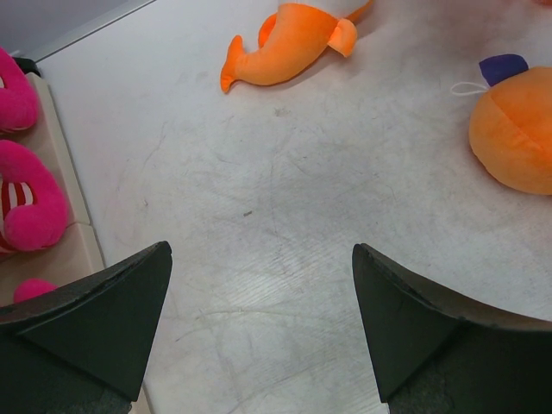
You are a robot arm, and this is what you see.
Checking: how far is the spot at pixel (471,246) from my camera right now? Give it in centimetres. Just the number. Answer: 33.6
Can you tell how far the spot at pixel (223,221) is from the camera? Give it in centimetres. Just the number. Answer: 37.9
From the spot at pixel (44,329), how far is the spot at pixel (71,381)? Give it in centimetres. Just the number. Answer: 1.8
